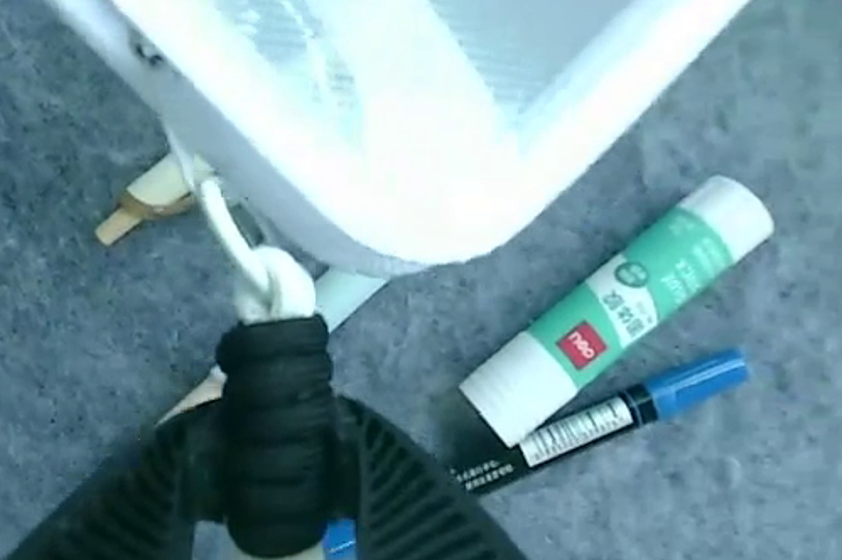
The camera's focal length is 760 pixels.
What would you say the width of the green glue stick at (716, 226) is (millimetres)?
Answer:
around 18 millimetres
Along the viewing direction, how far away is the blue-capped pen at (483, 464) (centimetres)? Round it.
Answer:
around 19 centimetres
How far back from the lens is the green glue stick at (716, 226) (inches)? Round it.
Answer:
around 7 inches
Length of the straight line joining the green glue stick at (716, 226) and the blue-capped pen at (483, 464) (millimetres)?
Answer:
around 79 millimetres
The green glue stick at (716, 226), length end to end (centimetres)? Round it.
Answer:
around 8 centimetres
